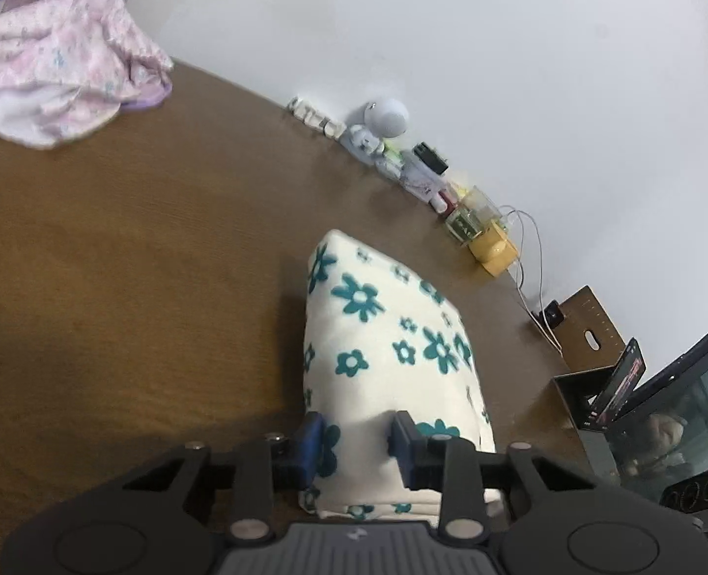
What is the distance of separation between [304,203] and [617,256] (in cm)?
149.6

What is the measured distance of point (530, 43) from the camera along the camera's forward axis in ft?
1.94

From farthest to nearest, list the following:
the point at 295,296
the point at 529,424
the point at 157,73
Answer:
the point at 529,424
the point at 157,73
the point at 295,296

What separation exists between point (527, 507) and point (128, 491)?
0.09 m

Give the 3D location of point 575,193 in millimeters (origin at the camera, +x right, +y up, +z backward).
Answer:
(703, 327, -1004)

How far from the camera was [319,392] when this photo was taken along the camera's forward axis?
0.522 ft

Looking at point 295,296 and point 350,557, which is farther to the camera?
point 295,296

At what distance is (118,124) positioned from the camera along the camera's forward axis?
9.67 inches

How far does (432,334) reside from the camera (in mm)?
204

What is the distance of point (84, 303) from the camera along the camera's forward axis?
0.14 meters

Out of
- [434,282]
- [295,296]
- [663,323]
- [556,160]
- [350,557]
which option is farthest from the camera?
[663,323]

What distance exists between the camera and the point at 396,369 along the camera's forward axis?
0.17 metres

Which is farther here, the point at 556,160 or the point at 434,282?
the point at 556,160

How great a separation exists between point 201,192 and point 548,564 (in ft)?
0.95

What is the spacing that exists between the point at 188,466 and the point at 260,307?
0.482ft

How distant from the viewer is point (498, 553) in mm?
49

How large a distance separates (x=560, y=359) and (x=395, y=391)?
2.504 ft

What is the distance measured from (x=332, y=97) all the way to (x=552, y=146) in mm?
604

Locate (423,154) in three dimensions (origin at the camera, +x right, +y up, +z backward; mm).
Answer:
(144, 285, -734)

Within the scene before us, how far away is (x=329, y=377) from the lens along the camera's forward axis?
0.524 ft

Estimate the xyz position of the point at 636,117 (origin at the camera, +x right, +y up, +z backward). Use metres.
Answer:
(0.854, 0.569, -0.793)

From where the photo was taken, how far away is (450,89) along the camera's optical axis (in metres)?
0.66

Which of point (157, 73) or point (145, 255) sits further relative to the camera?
point (157, 73)
